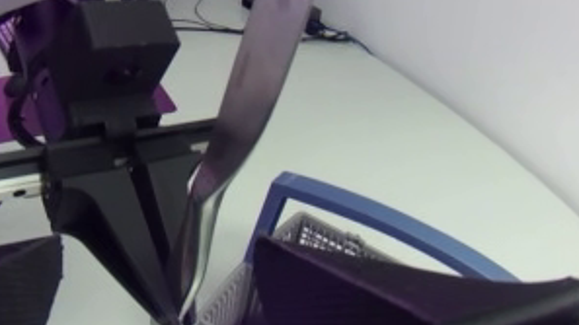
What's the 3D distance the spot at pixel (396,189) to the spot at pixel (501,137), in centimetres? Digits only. 32.2
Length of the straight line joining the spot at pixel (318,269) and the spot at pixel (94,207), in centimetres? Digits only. 12.8
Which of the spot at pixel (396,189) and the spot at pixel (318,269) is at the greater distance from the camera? spot at pixel (396,189)
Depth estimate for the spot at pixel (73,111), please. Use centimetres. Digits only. 18.1
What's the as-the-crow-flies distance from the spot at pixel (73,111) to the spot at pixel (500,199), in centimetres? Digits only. 66.8
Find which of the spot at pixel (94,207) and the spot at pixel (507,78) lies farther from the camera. spot at pixel (507,78)
